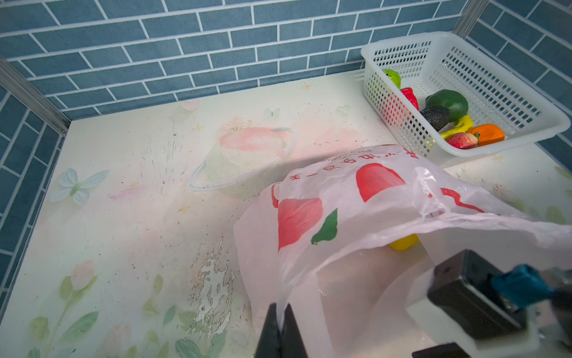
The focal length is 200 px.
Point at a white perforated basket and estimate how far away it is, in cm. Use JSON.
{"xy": [402, 40], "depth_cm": 51.2}
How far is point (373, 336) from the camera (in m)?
0.30
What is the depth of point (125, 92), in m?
0.55
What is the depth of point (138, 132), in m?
0.51
